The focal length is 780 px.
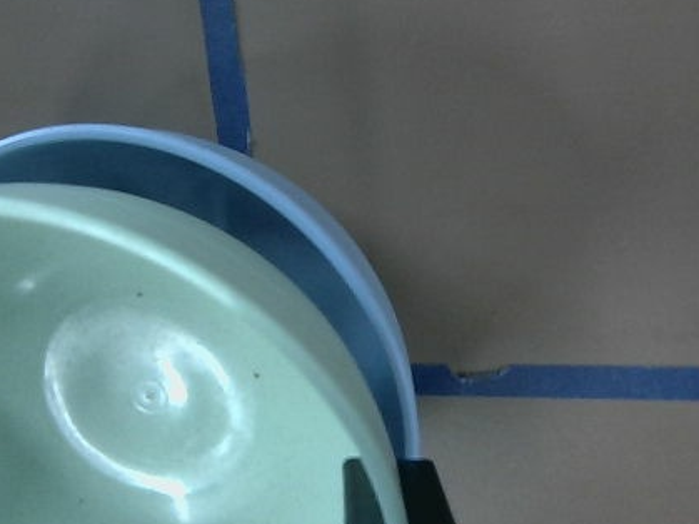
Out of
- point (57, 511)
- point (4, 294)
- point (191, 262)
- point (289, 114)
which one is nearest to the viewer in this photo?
point (191, 262)

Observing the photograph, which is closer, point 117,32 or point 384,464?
point 384,464

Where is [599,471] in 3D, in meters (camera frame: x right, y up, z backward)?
(0.070, -0.058, -0.220)

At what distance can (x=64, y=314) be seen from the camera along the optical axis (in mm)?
176

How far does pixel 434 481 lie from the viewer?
0.485 ft

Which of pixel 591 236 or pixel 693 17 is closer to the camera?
pixel 693 17

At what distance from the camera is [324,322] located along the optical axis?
0.15 metres

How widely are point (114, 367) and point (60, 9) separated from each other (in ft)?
0.34

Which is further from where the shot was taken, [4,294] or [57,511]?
[57,511]

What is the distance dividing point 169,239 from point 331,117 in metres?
0.09

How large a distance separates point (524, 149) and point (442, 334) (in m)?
0.06

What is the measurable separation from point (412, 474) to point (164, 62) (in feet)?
0.42

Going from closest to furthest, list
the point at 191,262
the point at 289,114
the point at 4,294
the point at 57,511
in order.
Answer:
the point at 191,262, the point at 4,294, the point at 57,511, the point at 289,114

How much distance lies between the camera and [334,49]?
0.20 metres

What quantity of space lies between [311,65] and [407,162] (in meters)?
0.04

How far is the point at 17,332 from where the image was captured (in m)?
0.17

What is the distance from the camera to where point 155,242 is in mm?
123

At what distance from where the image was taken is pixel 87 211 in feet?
0.42

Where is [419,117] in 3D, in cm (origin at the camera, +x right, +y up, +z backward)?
(1.8, 3.7, -20.0)

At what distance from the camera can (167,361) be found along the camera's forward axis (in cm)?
18.1

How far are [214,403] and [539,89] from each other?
11.0 centimetres

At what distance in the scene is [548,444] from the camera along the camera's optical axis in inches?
8.71

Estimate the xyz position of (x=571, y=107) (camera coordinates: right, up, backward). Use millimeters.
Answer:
(55, 38, -192)
